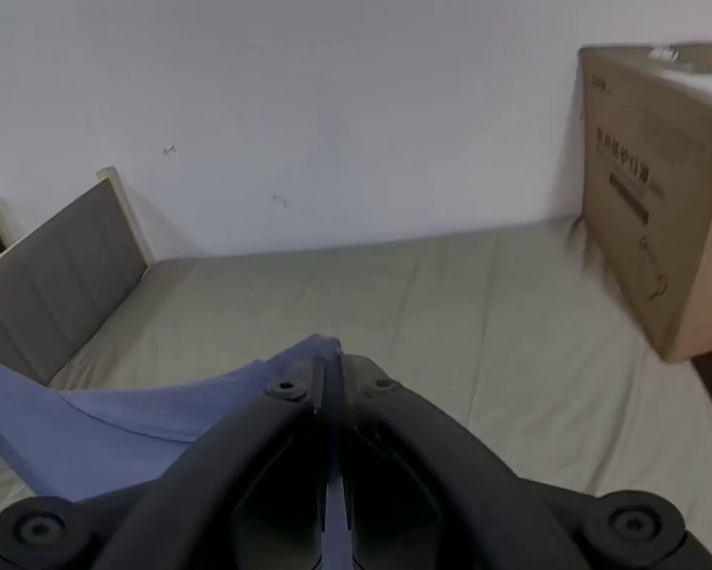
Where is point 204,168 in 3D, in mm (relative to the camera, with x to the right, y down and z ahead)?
(-475, -350, 1189)

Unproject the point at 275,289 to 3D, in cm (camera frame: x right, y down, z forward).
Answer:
(-22.5, 1.7, 115.1)

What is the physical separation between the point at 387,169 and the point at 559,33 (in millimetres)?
609

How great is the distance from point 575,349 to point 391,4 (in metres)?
0.899

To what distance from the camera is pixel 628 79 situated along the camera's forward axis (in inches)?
22.84

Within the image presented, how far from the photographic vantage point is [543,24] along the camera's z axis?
2.697 feet

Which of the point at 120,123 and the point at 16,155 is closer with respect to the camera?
the point at 120,123

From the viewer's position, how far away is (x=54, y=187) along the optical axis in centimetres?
131.4

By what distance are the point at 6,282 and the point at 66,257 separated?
249 millimetres

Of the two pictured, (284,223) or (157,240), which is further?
(157,240)

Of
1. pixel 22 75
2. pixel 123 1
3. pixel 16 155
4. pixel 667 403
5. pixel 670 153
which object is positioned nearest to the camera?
pixel 670 153

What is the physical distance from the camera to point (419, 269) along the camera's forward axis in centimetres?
110.0

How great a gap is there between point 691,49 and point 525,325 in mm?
830

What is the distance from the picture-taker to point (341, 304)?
1051mm

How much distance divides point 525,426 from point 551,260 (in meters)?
0.498

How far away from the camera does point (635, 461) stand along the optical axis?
1.806 ft

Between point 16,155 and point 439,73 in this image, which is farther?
point 16,155

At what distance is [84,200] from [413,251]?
1087mm

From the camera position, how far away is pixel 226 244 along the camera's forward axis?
4.469 feet

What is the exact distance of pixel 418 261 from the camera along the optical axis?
3.710 ft

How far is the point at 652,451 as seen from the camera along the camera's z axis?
0.551 metres

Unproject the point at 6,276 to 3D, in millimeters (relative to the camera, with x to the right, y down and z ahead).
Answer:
(-944, 41, 865)

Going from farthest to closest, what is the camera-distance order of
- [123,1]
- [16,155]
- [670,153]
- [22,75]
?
[16,155] → [22,75] → [123,1] → [670,153]
